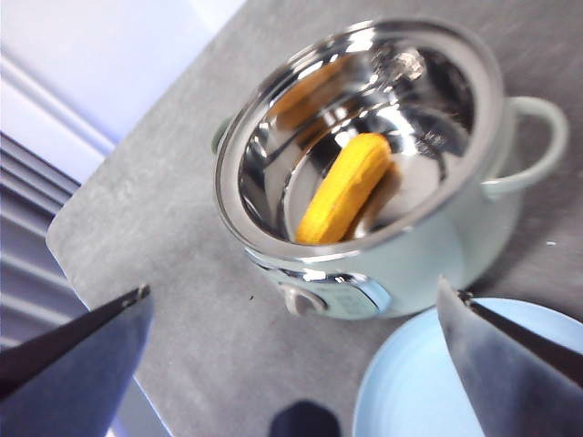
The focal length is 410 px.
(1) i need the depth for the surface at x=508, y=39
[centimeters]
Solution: 46.3
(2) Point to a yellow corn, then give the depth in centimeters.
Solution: x=347, y=186, 35.9 centimeters
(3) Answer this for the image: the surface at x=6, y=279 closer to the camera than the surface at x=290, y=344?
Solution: No
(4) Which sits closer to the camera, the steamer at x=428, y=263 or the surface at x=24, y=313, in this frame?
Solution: steamer at x=428, y=263
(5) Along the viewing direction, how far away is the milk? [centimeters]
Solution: Not in this picture
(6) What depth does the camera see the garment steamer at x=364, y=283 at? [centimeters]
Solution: No garment steamer in this image
